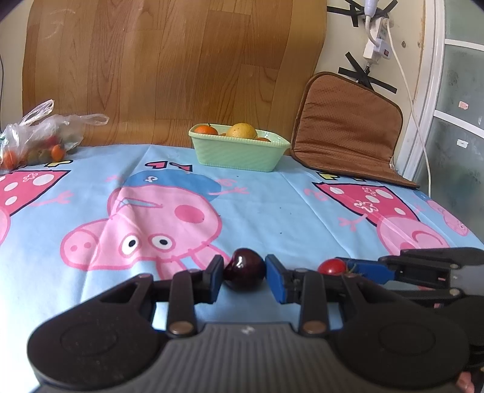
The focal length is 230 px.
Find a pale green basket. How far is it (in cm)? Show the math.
Location: (215, 150)
Endpoints: (193, 143), (284, 153)
Size in pixels = sqrt((284 - 193)^2 + (153 - 143)^2) = 92 px
Real size: about 15.0 cm
Depth = focal length * real size / size in pixels = 230 * 15.0 / 92 = 37.5 cm
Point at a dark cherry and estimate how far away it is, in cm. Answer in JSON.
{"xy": [244, 273], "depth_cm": 14.2}
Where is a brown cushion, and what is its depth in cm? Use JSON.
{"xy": [347, 127], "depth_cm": 53.6}
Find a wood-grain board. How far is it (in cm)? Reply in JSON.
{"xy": [163, 67], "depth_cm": 38.6}
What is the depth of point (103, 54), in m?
0.333
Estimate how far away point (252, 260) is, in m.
0.144
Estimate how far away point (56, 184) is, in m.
0.227
